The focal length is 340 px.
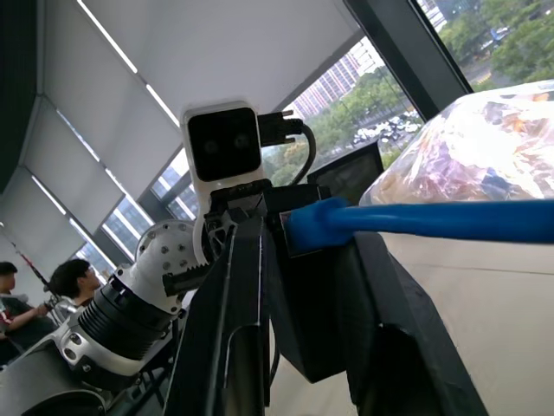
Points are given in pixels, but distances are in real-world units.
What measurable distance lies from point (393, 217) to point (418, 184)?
440 millimetres

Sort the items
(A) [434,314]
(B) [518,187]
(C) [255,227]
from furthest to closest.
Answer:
(B) [518,187], (C) [255,227], (A) [434,314]

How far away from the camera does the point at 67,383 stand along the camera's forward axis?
0.224 m

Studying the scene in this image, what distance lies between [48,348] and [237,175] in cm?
18.8

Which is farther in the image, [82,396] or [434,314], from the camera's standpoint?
[82,396]

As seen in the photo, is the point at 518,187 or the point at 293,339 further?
the point at 518,187

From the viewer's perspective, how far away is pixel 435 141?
0.499m

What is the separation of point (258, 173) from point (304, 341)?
0.140 metres

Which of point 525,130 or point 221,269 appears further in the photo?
point 525,130

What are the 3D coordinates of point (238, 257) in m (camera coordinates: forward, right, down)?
(0.072, -0.007, 0.011)

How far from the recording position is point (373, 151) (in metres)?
0.967

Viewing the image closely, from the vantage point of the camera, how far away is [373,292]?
6.3 cm

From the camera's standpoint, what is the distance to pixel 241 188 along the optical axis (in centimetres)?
21.4

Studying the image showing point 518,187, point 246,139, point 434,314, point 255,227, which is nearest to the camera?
point 434,314

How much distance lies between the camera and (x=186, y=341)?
0.200 ft

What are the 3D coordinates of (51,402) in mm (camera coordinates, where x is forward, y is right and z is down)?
(214, -140, 123)

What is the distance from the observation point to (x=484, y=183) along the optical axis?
0.386 m

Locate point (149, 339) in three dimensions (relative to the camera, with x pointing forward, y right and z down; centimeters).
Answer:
(25.2, -9.2, 9.8)

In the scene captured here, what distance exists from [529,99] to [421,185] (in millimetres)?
169

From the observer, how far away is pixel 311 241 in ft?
0.277

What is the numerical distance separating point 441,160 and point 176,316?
0.392m

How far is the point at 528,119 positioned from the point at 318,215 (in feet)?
1.498

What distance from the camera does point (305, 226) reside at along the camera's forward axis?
84 mm
